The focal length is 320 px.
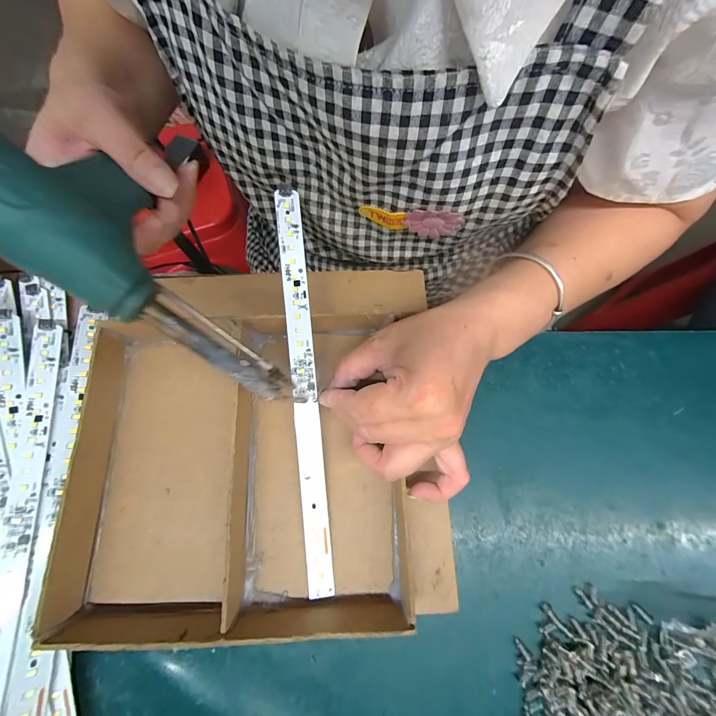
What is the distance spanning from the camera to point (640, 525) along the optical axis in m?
0.231

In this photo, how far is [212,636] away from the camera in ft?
0.609

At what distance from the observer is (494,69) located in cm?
13.5

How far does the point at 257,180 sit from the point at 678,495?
1.287 ft

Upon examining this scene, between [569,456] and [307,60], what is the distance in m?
0.298

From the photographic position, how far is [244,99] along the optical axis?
0.628 ft

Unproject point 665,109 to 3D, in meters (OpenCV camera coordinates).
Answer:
(0.162, -0.131, 0.169)

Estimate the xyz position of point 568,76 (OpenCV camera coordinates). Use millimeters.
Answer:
(92, -123, 140)

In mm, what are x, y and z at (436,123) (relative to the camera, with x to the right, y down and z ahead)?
(39, -115, 157)

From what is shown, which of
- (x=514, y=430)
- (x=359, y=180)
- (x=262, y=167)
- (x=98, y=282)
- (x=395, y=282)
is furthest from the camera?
(x=395, y=282)

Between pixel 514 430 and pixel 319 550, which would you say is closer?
pixel 319 550

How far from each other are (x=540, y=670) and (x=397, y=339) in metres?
0.229

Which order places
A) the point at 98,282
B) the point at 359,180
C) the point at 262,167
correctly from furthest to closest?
the point at 262,167 > the point at 359,180 > the point at 98,282

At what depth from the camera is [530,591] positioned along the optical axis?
0.221m

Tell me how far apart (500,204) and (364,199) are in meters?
0.088

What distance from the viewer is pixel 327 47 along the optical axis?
0.477 feet

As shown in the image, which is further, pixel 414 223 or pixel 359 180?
pixel 414 223

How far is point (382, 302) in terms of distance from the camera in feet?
0.898

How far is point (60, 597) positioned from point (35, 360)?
155mm

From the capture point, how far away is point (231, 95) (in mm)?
190

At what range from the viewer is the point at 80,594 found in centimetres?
20.9

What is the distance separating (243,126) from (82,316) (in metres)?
0.177
